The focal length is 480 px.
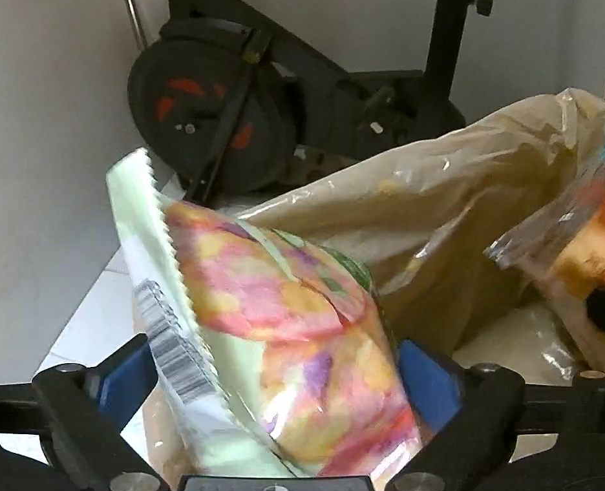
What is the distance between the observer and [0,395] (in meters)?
0.082

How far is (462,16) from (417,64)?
1.159ft

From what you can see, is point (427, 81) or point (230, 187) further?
point (230, 187)

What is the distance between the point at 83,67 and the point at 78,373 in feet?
4.035

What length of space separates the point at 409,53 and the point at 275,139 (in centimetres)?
41.8

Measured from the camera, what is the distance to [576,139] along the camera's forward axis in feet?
0.868

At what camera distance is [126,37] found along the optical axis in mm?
1216

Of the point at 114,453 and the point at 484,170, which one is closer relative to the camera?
the point at 114,453

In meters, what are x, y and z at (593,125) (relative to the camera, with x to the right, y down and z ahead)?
(0.181, -0.072, 0.252)

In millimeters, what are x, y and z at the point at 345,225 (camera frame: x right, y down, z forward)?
(23, -10, 257)

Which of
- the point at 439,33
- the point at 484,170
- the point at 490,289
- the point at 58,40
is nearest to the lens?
the point at 484,170

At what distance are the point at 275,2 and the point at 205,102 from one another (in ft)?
1.144

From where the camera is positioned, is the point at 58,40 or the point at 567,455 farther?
the point at 58,40

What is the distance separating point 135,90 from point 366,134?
0.612 m

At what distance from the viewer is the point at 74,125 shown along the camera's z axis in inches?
43.36

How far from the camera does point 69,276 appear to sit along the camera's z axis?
3.815 feet

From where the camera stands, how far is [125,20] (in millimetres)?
1204

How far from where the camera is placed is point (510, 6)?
95.0 cm

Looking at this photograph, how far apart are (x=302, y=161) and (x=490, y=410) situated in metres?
1.098

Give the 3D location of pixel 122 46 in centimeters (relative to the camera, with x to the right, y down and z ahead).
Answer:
(-50.6, -56.2, 120.7)

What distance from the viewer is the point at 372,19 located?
3.642ft

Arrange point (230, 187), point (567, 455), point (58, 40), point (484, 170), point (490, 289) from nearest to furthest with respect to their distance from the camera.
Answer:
point (567, 455) → point (484, 170) → point (490, 289) → point (58, 40) → point (230, 187)

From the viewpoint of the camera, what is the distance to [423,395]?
0.377ft
